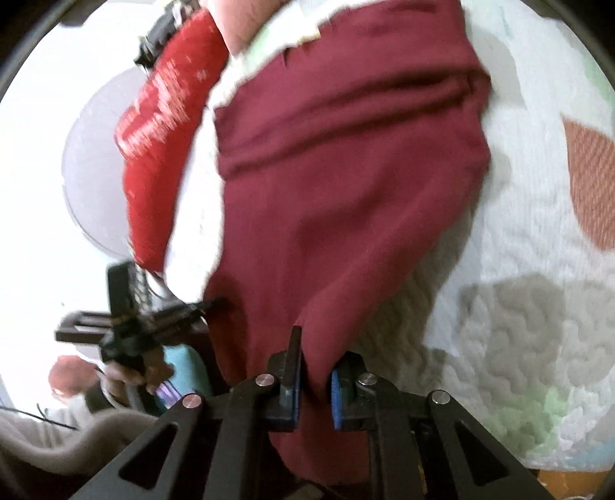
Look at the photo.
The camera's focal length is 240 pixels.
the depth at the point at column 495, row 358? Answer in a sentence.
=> The camera is separated from the point at column 495, row 358 by 4.6 inches.
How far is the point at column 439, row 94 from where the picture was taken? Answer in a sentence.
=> The distance between the lens and the point at column 439, row 94 is 4.7 inches.
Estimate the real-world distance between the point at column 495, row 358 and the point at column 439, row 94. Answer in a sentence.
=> Taking depth into account, the point at column 495, row 358 and the point at column 439, row 94 are 7.7 inches apart.
